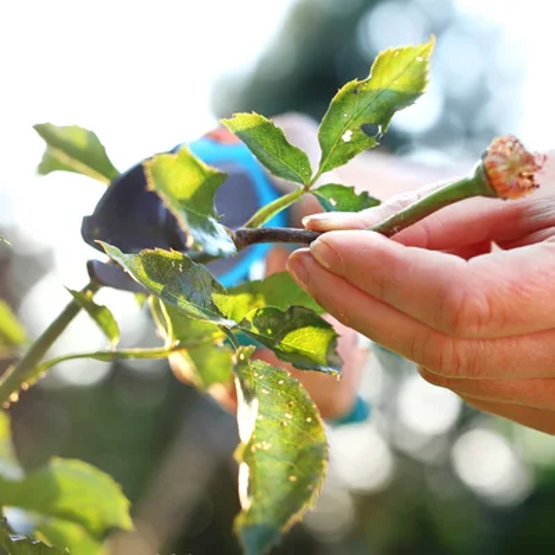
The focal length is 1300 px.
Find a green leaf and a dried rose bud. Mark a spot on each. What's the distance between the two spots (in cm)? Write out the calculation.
Green leaf: at (372, 103), depth ≈ 40.8 cm
Dried rose bud: at (480, 182), depth ≈ 37.9 cm
Gap across the image ≈ 4.2 cm
Depth gap = 40.8 − 37.9 = 2.9 cm
Straight-line distance = √(gap across the image² + depth gap²) = √(4.2² + 2.9²) = 5.1 cm
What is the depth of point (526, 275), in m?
0.392
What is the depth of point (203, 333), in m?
0.412
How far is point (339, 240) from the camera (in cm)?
38.6
